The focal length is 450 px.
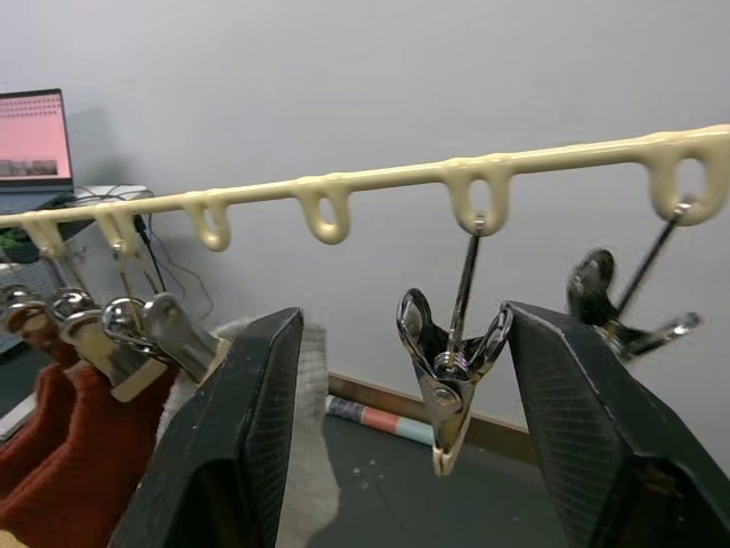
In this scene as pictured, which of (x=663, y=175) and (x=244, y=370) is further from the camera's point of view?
(x=663, y=175)

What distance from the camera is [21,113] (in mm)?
1024

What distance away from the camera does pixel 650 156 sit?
0.330ft

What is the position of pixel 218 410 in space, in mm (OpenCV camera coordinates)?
(-22, 20, 66)

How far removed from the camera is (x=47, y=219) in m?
0.154

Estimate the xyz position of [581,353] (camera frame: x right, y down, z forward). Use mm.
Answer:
(35, 13, 74)

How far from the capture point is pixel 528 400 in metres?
0.094

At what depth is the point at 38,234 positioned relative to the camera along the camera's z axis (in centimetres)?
15.6

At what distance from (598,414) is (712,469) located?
0.015 metres

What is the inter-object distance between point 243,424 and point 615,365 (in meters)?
0.058

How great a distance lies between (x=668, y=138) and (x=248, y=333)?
100mm

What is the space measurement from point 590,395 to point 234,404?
0.176ft

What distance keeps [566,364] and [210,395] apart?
58 mm

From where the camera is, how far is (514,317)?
0.337 feet

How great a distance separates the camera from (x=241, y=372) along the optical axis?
7.3cm

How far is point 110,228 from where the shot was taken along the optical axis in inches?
5.58

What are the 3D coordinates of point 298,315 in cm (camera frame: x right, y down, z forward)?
(-1.7, 1.1, 11.0)

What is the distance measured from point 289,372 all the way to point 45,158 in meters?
1.243

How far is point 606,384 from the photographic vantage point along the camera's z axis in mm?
67
